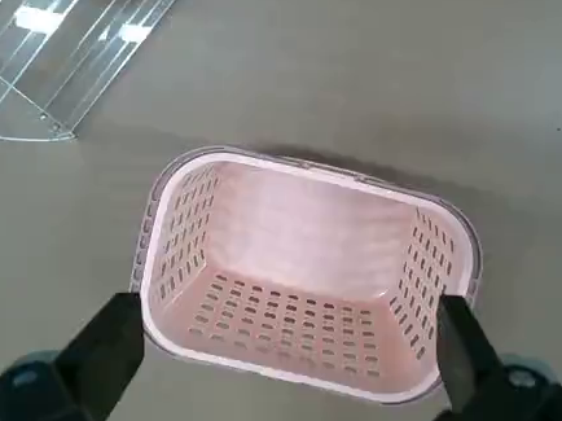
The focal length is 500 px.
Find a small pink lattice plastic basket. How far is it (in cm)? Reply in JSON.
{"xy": [298, 271], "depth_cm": 61.2}
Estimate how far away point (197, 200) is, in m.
0.528
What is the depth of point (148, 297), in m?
0.442
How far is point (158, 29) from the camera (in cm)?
59.5
